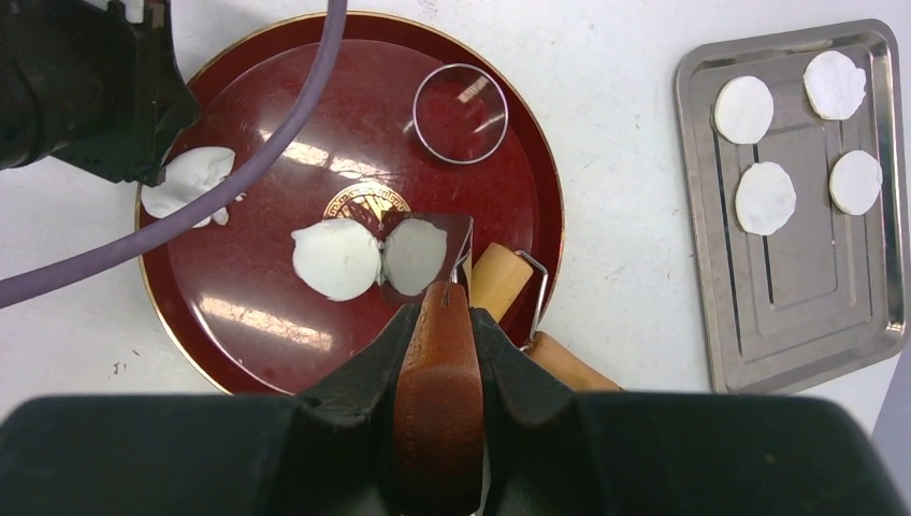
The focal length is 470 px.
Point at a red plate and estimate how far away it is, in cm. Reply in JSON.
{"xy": [266, 338], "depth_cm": 34.7}
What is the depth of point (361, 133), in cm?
34.7
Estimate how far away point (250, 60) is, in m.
0.318
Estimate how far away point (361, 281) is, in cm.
35.3
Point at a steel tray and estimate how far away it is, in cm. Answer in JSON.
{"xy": [805, 292], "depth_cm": 47.1}
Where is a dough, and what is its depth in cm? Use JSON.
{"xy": [767, 198], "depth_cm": 44.5}
